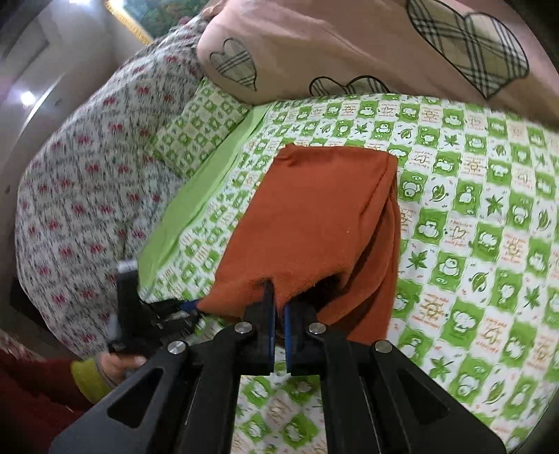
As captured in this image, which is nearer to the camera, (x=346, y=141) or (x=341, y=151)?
(x=341, y=151)

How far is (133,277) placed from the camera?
0.202 m

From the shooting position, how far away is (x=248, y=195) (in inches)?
17.01

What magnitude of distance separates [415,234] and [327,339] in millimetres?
210

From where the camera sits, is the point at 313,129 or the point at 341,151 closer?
the point at 341,151

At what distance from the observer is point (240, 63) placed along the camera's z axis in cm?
45.7

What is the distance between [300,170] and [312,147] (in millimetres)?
45

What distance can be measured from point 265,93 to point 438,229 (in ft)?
1.884

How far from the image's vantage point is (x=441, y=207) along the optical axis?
0.206 m

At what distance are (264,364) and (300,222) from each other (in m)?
0.209

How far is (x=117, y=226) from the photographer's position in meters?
0.557

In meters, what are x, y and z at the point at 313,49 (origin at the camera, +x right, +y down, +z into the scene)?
(0.071, -0.363, 0.312)

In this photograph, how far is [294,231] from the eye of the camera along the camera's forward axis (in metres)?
0.264

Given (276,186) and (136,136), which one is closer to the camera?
(276,186)

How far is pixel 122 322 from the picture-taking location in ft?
0.622

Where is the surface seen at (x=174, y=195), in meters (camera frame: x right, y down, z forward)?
(-0.358, -0.126, 0.680)

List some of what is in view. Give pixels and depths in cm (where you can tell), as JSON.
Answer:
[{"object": "pink heart-patterned pillow", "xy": [349, 41]}, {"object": "green-and-white checked bedsheet", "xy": [471, 216]}, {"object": "orange-brown knitted garment", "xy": [314, 216], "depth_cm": 25.9}]

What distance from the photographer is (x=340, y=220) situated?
233 mm
